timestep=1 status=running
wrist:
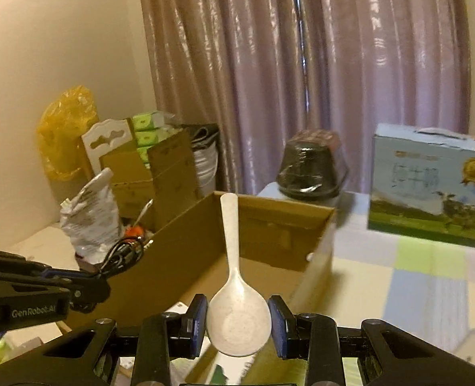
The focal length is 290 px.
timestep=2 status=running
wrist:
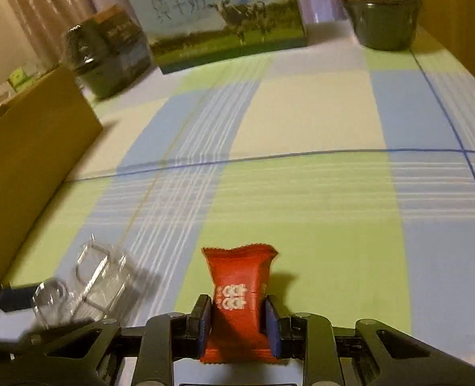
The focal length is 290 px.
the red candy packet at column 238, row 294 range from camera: 0.13 meters
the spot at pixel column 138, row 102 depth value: 0.47 meters
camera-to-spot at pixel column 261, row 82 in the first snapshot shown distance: 1.55 meters
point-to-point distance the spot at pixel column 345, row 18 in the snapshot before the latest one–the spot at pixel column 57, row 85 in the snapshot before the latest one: 1.52 meters
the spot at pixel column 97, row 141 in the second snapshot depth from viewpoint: 0.42 meters
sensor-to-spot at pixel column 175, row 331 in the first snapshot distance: 0.09 meters
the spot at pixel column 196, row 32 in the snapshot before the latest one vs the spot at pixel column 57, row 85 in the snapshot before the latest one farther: the spot at pixel column 196, row 32 in the snapshot before the latest one
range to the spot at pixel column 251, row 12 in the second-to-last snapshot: 1.39 meters
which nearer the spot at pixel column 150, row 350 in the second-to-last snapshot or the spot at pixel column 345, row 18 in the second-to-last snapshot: the spot at pixel column 150, row 350 in the second-to-last snapshot
